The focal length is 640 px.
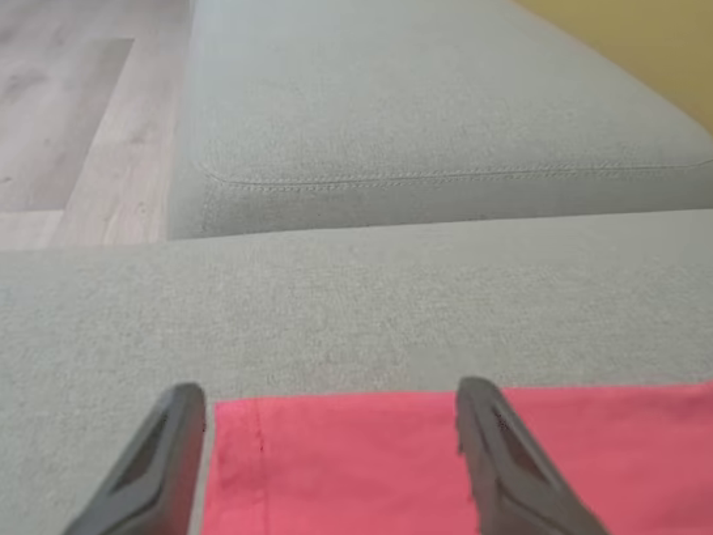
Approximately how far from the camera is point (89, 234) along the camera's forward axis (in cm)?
112.9

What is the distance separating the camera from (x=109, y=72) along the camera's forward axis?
1918 millimetres

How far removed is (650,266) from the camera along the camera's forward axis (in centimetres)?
38.5

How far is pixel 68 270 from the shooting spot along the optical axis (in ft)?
1.266

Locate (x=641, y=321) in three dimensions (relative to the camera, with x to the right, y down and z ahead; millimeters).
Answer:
(146, 28, 332)

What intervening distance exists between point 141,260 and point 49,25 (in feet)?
7.772

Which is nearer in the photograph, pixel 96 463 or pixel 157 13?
pixel 96 463

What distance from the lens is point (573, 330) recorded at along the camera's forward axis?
0.323 m

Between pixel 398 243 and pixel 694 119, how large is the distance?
535 mm

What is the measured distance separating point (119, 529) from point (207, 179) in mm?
541

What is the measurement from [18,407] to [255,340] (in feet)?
0.368

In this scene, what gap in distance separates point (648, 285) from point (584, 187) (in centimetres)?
26.9

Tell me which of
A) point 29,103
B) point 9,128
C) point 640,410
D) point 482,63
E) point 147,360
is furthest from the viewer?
point 29,103

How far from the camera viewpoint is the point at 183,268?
0.387 metres

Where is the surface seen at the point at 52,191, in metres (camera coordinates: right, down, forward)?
(-0.606, -0.151, 1.272)

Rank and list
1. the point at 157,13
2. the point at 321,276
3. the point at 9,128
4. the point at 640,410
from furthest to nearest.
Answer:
the point at 157,13 → the point at 9,128 → the point at 321,276 → the point at 640,410

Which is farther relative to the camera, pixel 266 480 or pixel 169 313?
pixel 169 313

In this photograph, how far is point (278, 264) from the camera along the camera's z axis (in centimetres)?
38.7

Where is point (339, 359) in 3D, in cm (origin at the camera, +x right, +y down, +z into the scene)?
(-0.8, 4.4, 30.2)

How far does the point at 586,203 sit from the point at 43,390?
502 millimetres

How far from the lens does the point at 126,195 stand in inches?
49.79

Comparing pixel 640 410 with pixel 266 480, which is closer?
pixel 266 480

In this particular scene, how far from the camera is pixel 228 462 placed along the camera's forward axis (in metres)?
0.243
